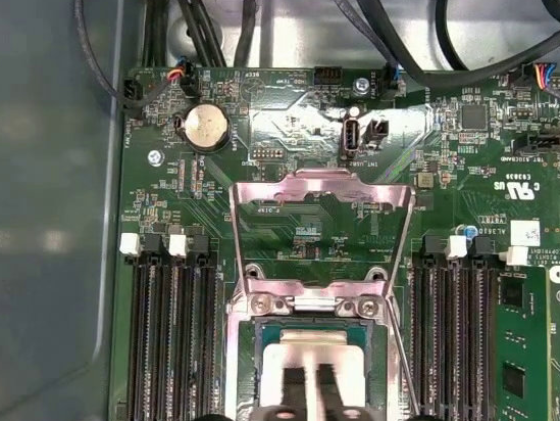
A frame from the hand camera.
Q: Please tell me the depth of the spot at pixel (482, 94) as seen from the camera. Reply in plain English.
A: Its depth is about 186 mm.
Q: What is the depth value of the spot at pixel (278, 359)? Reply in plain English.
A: 169 mm, roughly.
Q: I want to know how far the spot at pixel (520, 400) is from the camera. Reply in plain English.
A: Looks like 152 mm.
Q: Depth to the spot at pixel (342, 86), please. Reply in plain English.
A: Estimated at 189 mm.
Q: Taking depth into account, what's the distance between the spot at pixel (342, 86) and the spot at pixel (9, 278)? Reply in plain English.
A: They're about 151 mm apart.
